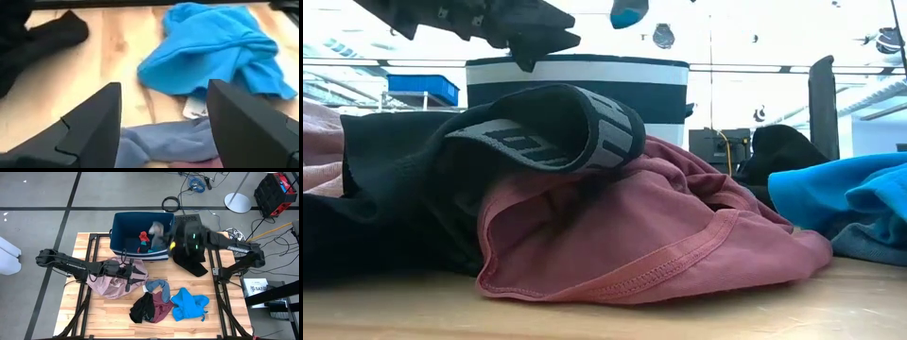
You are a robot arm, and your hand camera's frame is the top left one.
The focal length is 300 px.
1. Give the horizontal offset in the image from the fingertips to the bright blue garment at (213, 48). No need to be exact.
8 centimetres right
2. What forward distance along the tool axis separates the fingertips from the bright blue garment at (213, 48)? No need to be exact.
27 centimetres
